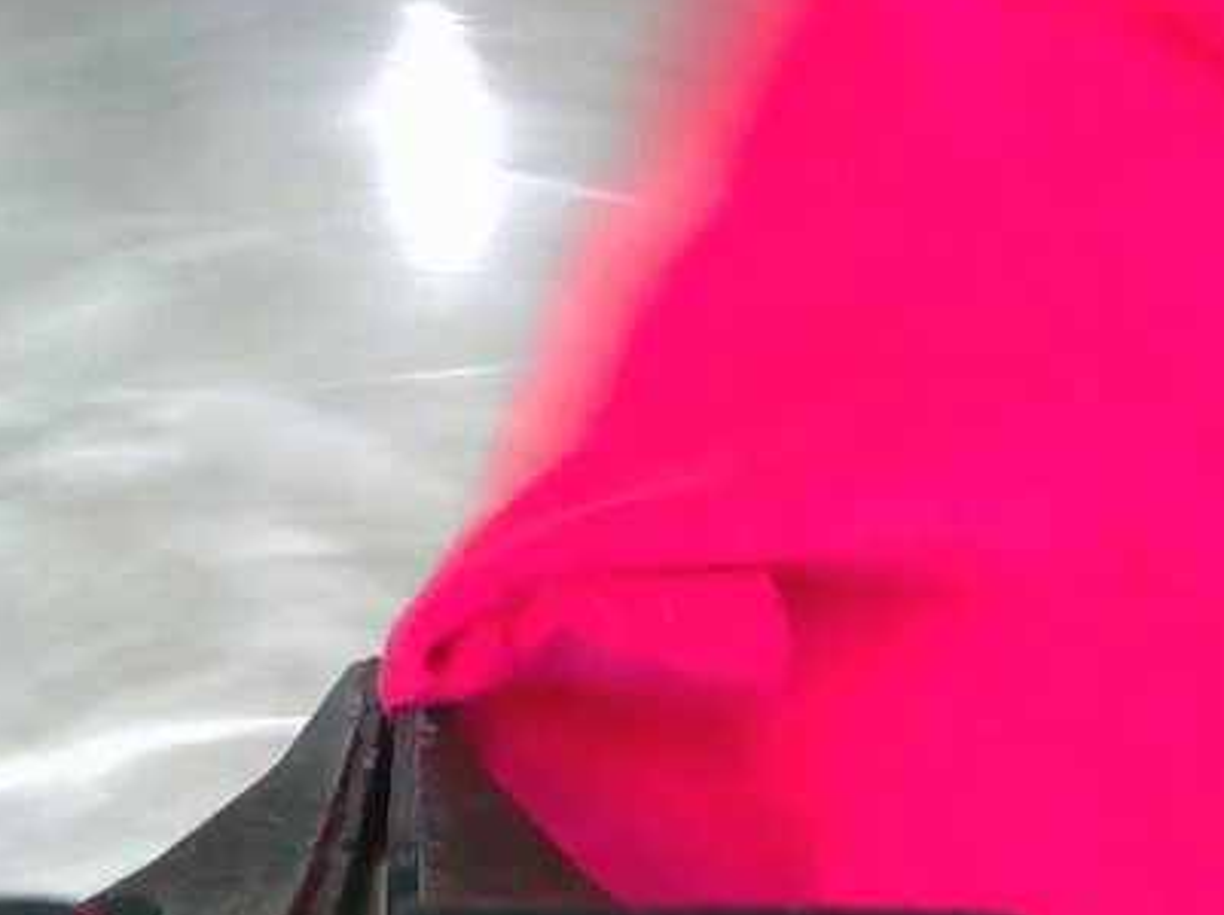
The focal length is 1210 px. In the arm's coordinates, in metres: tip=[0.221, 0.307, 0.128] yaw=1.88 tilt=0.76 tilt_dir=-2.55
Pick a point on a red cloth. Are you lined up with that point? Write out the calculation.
Red cloth: pixel (947, 571)
Where the gripper would land, going straight down: (557, 555)
Offset right in the picture ~ 0.074 m
Offset up in the picture ~ 0.003 m
Picture right, in the arm's axes = (cos(yaw), sin(yaw)) = (cos(1.88), sin(1.88)) = (-0.304, 0.953)
Picture up, in the arm's axes = (-sin(yaw), cos(yaw)) = (-0.953, -0.304)
Move = offset right * picture right + offset up * picture up = 0.074 * (-0.304, 0.953) + 0.003 * (-0.953, -0.304) = (-0.025, 0.070) m
Goal = tip + move = (0.221, 0.307) + (-0.025, 0.070) = (0.196, 0.377) m
Distance to move = sqrt((-0.025)**2 + 0.070**2) = 0.074 m
Lined up (within 0.02 m)? 0.074 >= 0.02, so no
